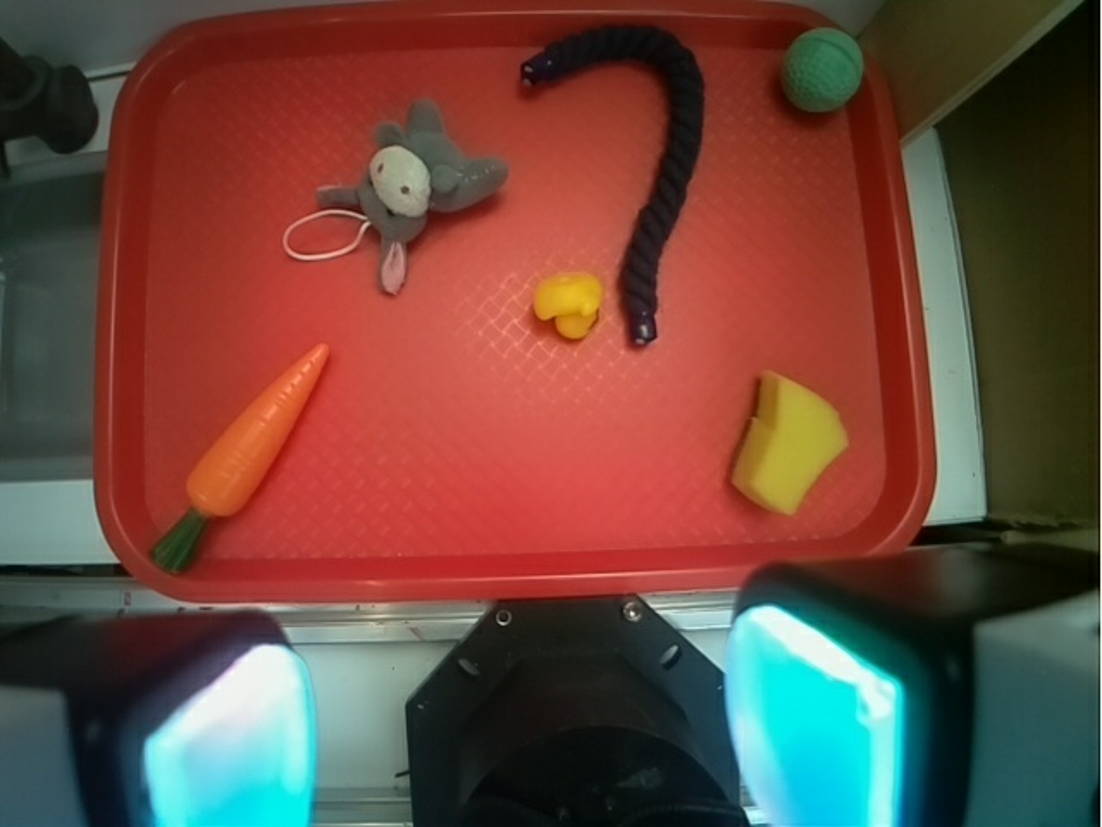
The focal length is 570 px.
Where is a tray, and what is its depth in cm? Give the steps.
Position in the image: (519, 516)
Edges: (99, 300), (918, 300)
Span in pixels = 918 − 99 = 819 px
Physical span ≈ 41.8 cm
Depth = focal length × physical span / span in pixels = 570 × 41.8 / 819 = 29.1 cm
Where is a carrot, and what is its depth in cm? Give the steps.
Position in the image: (259, 448)
Edges: (159, 566), (325, 346)
Span in pixels = √((325 − 159)² + (566 − 346)²) = 276 px
Physical span ≈ 12.9 cm
Depth = focal length × physical span / span in pixels = 570 × 12.9 / 276 = 26.6 cm
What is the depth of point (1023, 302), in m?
0.267
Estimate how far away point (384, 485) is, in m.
0.280
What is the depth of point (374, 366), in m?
0.284
